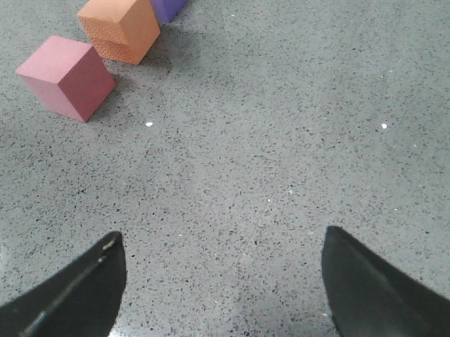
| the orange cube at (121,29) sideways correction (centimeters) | 11.6 left |
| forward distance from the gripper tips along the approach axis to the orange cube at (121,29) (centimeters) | 30.8 |
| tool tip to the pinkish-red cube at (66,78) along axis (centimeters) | 24.9 |
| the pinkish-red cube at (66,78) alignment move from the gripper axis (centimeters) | 15.8 left, 2.6 up |
